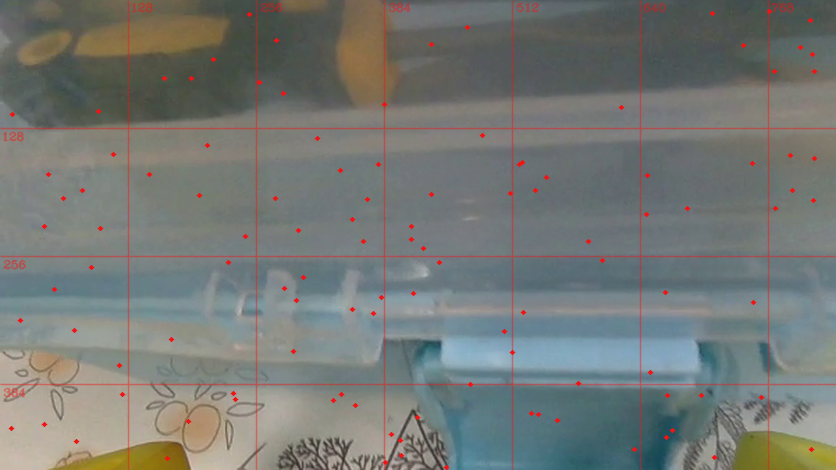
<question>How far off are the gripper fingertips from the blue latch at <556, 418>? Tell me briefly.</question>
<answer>Measured from the fingertips, the blue latch at <556, 418> is 1.2in away.</answer>
